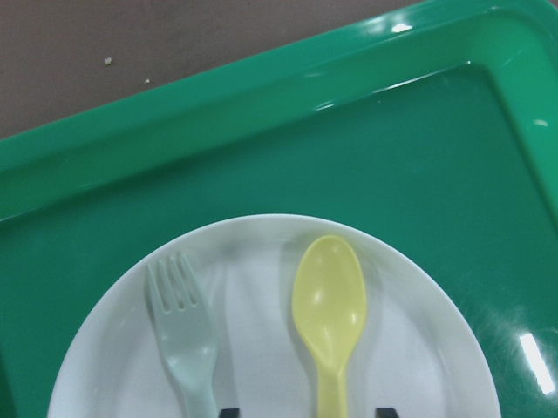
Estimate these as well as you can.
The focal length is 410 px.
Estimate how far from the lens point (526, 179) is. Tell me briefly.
It's roughly 0.20m from the lens.
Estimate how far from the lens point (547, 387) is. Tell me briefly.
It's roughly 0.19m from the lens.
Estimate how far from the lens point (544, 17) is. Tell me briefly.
It's roughly 0.18m from the lens.
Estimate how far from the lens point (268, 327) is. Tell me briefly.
It's roughly 0.19m from the lens.
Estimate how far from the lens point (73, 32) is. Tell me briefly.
It's roughly 0.21m from the lens.
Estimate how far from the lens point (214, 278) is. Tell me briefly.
It's roughly 0.19m from the lens.
